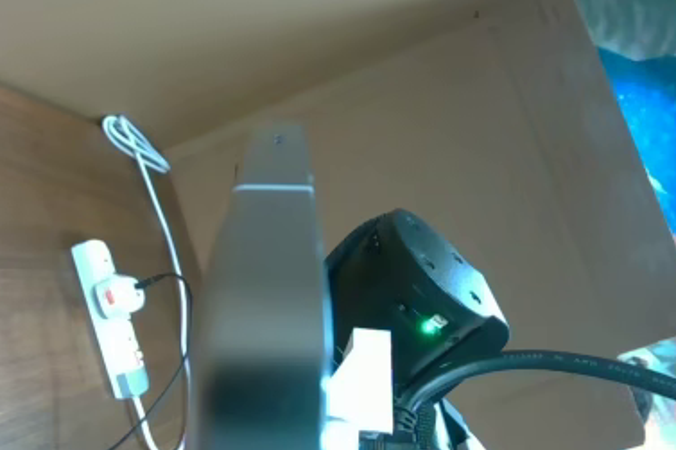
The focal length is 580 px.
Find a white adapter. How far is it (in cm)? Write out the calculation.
Location: (115, 300)
Opposite edges: (96, 240), (142, 393)
Size in pixels = sqrt((142 - 96)**2 + (393 - 240)**2) = 160 px
Physical size ~ 20.4 cm
Distance = focal length * physical size / size in pixels = 580 * 20.4 / 160 = 74.0 cm
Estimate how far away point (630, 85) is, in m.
2.15
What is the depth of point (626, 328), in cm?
93.1
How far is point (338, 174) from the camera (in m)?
1.06
